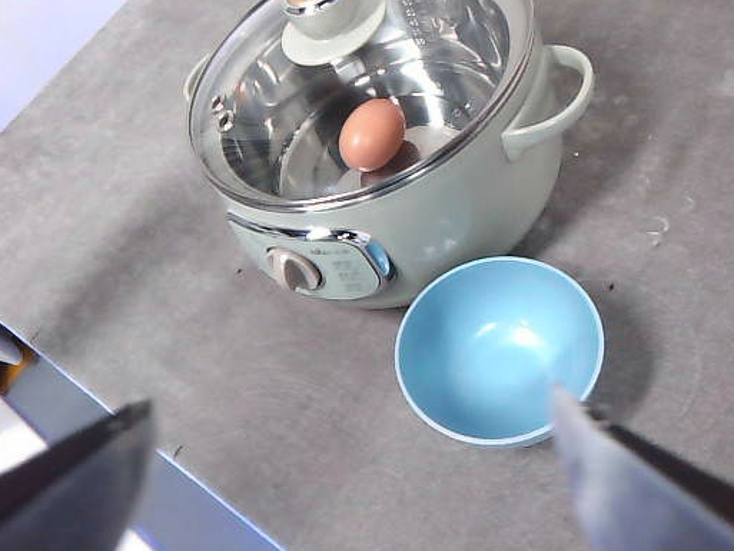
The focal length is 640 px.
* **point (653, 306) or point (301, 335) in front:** Point (653, 306)
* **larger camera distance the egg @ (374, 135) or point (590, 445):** The egg @ (374, 135)
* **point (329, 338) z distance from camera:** 48 centimeters
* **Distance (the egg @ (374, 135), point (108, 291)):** 30 centimeters
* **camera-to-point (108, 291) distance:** 60 centimeters
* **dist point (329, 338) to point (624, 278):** 21 centimeters
